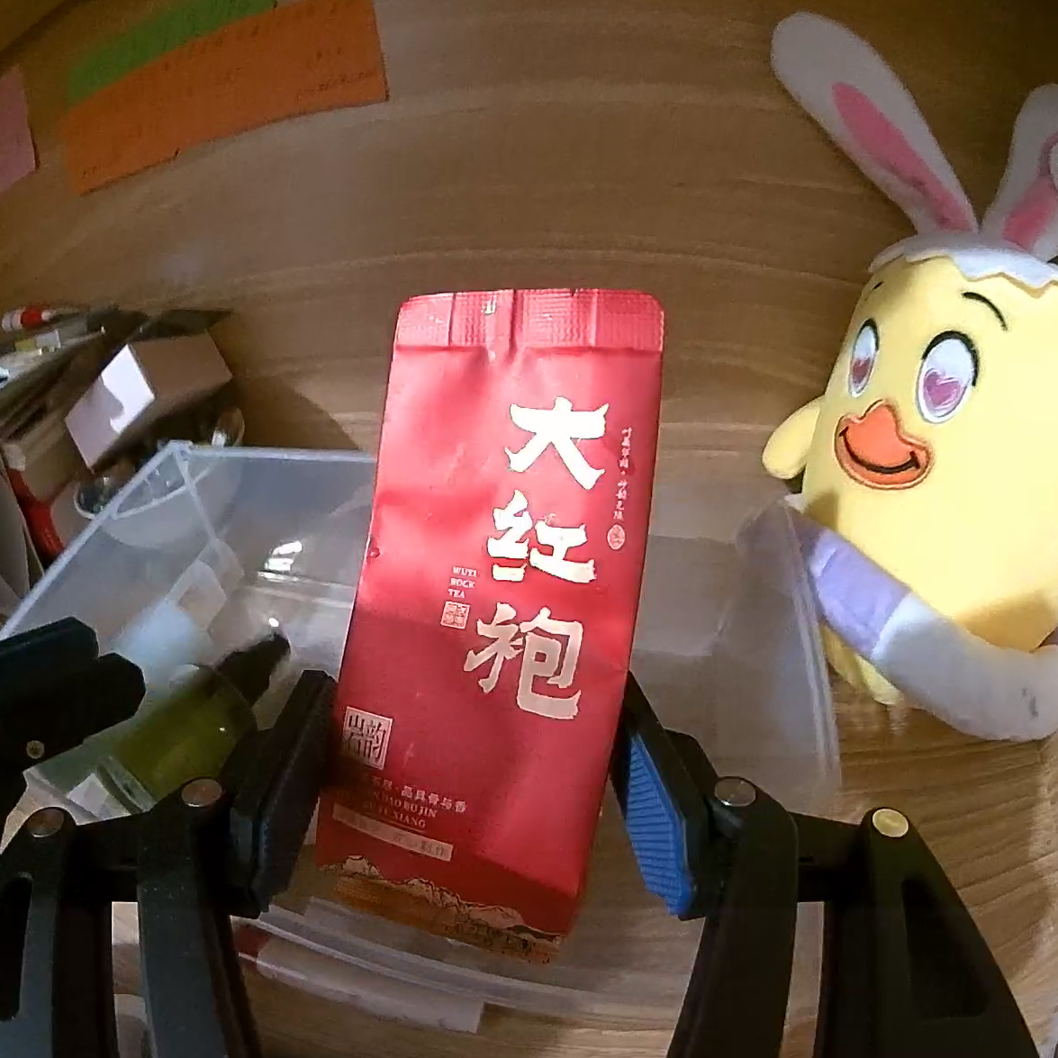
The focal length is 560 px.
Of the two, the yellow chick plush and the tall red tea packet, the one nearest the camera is the tall red tea packet.
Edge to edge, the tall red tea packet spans 5 centimeters.
